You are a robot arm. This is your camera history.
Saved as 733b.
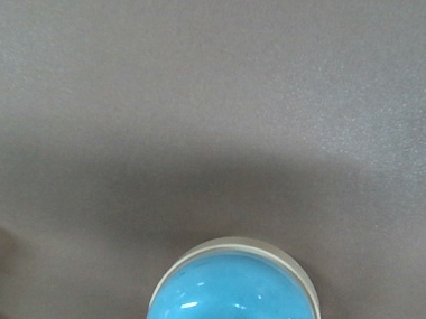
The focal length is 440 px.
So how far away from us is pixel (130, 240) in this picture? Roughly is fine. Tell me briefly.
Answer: Around 0.17 m.
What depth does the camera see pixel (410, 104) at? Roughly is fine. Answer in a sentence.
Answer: That's 0.15 m.
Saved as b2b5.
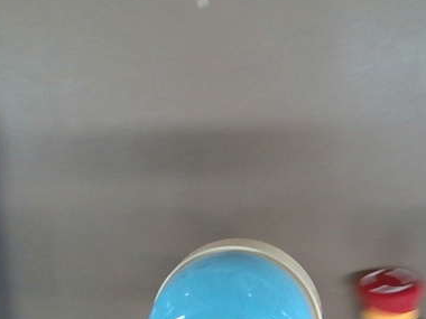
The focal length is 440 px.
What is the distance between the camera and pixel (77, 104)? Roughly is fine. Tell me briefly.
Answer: Around 0.30 m.
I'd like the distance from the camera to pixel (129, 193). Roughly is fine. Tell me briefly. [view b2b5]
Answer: Roughly 0.30 m from the viewpoint.
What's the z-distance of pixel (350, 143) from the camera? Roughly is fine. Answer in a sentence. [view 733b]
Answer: The camera is 0.15 m from pixel (350, 143).
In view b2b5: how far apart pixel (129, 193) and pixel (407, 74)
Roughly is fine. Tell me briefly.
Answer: Best guess: 0.19 m.
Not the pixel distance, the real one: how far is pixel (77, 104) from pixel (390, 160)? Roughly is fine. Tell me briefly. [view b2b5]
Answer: Straight line: 0.20 m.
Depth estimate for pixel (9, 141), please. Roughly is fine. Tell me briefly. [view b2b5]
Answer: Close to 0.32 m.
